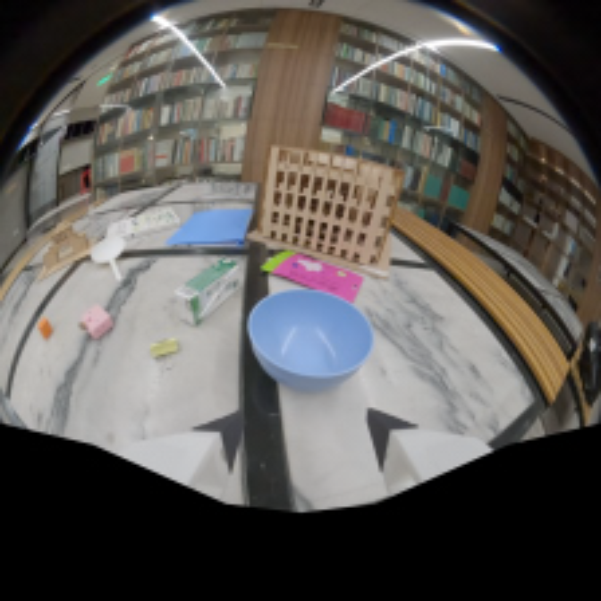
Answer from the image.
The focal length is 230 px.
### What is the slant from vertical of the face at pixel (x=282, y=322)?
27 deg

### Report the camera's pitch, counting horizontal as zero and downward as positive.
36 deg

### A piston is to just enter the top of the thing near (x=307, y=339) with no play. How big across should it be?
0.14 m

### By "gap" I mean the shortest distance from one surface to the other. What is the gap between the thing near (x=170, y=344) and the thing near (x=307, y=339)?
0.11 m

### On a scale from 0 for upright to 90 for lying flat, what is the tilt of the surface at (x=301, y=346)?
76 deg

